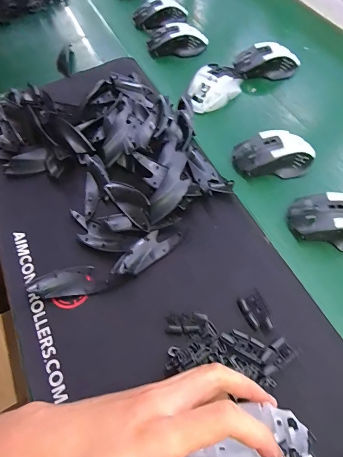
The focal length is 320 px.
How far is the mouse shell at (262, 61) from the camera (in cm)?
57.4
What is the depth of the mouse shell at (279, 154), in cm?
45.3
